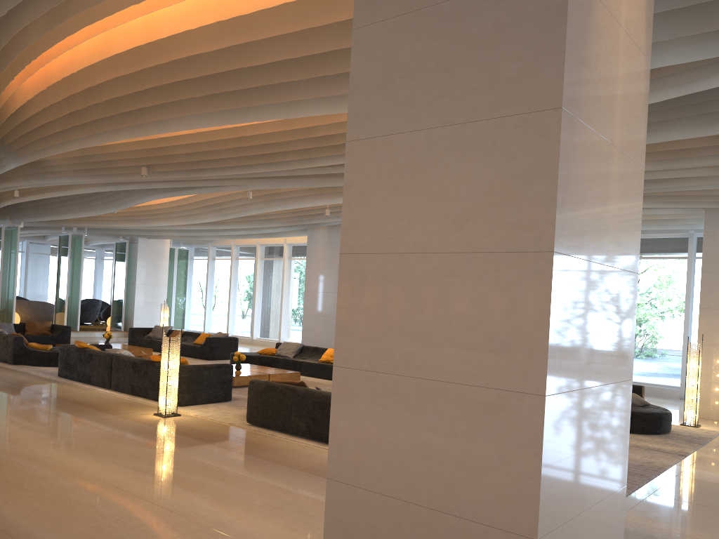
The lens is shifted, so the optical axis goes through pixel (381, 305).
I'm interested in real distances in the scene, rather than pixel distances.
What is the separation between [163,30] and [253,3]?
3.69 ft

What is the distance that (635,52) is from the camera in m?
3.44

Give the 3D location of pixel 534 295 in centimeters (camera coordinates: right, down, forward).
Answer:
(68, -5, 274)

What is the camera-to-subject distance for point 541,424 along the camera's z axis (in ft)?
8.85

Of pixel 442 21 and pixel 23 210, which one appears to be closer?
pixel 442 21

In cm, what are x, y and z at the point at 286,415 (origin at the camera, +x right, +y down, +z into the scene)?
(-112, 130, 735)

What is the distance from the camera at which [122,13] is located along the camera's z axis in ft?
18.4

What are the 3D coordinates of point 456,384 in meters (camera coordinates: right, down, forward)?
(0.36, 0.38, 2.97)

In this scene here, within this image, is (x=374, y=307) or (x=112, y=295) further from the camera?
(x=112, y=295)

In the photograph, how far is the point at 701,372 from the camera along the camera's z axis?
386 inches

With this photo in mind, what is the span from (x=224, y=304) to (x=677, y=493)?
19209 mm

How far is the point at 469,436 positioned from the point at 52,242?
91.1 ft

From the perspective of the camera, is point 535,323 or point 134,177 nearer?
point 535,323

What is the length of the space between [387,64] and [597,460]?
7.72 ft

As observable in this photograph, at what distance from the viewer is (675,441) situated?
327 inches

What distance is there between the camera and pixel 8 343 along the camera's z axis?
12.4m

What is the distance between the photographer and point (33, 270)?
2638cm

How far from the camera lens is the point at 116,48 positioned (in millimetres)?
6096

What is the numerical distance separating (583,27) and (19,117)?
330 inches

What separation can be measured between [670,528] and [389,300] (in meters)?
3.24

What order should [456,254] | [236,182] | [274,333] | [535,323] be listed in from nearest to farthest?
[535,323], [456,254], [236,182], [274,333]

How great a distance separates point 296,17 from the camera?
5.16m

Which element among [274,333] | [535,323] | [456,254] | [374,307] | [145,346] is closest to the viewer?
[535,323]
